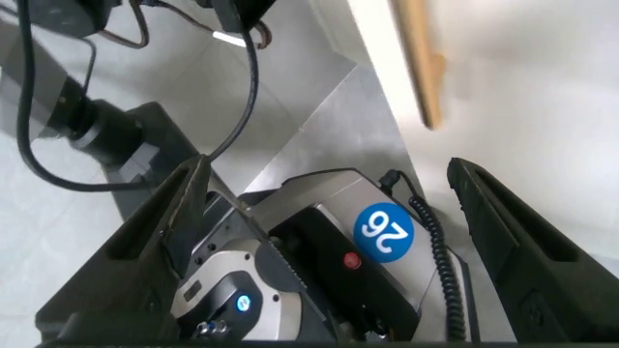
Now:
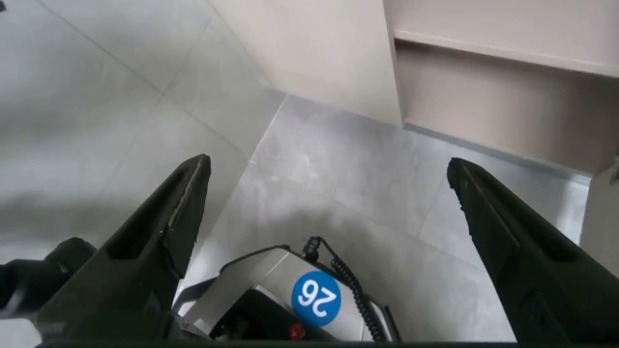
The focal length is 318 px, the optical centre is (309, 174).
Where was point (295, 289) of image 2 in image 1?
[361, 217]
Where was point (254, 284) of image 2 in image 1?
[316, 203]
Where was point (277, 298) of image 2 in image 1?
[337, 222]
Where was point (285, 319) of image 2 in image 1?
[342, 246]
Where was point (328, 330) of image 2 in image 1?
[389, 268]
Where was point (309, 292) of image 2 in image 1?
[376, 223]
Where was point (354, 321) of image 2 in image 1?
[423, 265]
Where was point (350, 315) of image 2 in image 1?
[419, 258]
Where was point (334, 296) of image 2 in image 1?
[405, 234]
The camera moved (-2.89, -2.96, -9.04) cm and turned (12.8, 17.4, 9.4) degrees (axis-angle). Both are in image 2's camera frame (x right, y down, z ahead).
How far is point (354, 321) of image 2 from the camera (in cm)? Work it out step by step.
Match in image 1: (423, 265)
Lens distortion: small
Without the rotation = (423, 265) rotated by (-12.8, -17.4, -9.4) degrees = (346, 326)
Disparity in x = 346 - 354 = -8 px, too small to triangulate
Estimated depth ≈ 61.2 cm
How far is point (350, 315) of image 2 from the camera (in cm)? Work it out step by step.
Match in image 1: (419, 258)
Lens distortion: small
Without the rotation = (419, 258) rotated by (-12.8, -17.4, -9.4) degrees = (341, 320)
Disparity in x = 341 - 350 = -9 px, too small to triangulate
Estimated depth ≈ 61.7 cm
